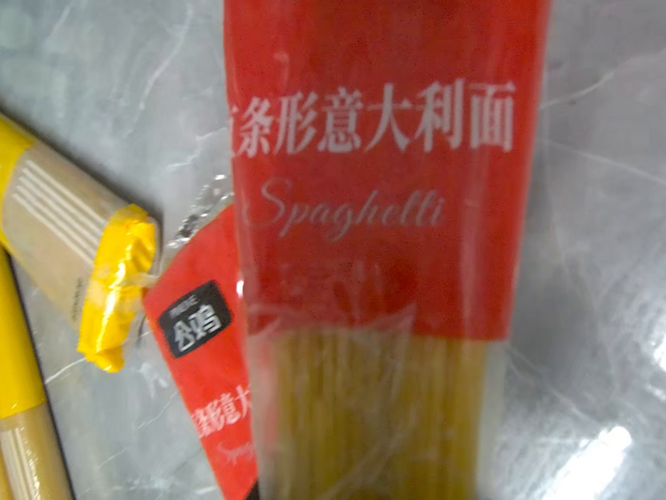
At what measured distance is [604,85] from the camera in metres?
0.087

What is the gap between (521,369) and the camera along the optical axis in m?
0.107

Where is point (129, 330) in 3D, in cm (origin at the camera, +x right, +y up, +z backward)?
(-11.7, -4.4, -21.0)

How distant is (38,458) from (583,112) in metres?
0.422

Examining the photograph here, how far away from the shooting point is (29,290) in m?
0.314

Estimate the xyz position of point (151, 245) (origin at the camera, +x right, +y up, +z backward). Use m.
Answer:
(-0.098, 0.002, -0.196)

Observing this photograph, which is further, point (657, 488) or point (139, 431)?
point (139, 431)

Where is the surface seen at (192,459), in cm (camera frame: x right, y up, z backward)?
(-8.4, -12.0, -21.6)

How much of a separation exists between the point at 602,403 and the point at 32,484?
402 mm

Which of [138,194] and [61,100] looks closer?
[138,194]

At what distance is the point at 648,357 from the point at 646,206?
0.040 meters

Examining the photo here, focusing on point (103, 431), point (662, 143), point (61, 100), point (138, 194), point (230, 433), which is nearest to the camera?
point (662, 143)

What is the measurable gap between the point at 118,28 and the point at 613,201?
0.823ft

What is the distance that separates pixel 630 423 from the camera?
9.3 centimetres

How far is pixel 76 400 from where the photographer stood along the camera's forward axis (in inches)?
11.47

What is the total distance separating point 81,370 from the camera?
0.920 ft

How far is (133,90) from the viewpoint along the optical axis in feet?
0.661

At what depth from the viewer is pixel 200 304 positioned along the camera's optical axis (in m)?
0.150

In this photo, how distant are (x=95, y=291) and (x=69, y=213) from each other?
0.048 metres

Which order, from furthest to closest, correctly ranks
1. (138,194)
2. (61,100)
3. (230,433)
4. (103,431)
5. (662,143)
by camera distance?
(103,431) → (61,100) → (138,194) → (230,433) → (662,143)

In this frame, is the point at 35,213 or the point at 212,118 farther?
the point at 35,213

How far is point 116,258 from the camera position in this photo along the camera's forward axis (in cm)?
19.0

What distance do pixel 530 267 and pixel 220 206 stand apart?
139 mm
